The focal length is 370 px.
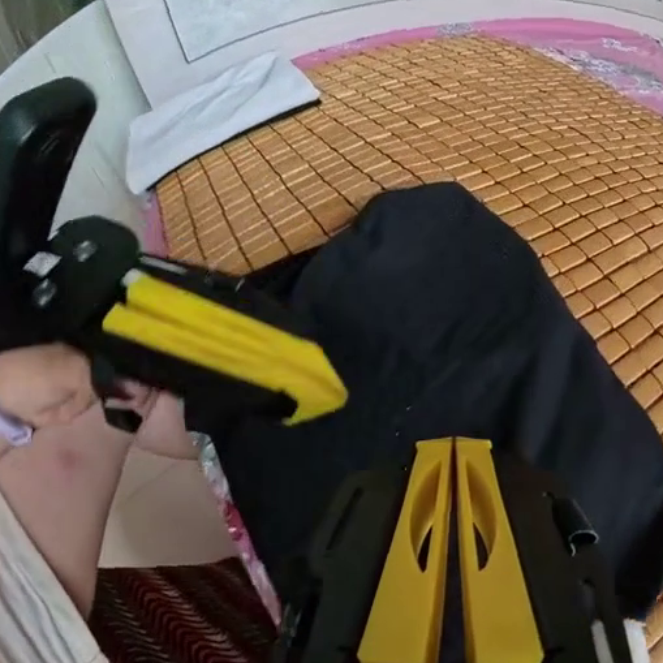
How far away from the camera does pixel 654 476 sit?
0.183 m

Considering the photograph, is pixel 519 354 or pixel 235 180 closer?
pixel 519 354

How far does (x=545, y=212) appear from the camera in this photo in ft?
1.259

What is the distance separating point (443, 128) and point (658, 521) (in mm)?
584

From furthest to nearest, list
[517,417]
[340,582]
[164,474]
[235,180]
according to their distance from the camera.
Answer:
[164,474] > [235,180] > [517,417] > [340,582]

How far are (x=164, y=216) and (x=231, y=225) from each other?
16.0 cm

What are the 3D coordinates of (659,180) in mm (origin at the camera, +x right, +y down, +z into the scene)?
(449, -272, 392)

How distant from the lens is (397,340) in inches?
12.09

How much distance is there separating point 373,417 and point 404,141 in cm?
42.9

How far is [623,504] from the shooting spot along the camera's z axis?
7.16 inches

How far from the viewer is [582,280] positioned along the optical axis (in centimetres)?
31.9

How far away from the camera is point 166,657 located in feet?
0.979

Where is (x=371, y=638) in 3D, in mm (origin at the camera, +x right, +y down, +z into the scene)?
(4, 53, 49)

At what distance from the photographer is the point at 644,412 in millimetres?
212

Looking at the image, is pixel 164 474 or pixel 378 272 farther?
pixel 164 474

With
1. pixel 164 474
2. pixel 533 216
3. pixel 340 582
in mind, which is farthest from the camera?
pixel 164 474

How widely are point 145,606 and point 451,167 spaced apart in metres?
0.696

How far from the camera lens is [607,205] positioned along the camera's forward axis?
37.2 centimetres

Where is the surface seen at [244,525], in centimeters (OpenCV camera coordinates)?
(-8.5, 16.0, 29.2)

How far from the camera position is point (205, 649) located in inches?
13.58

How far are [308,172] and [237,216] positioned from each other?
11.2 cm

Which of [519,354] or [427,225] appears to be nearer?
[519,354]

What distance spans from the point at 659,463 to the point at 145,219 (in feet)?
2.504
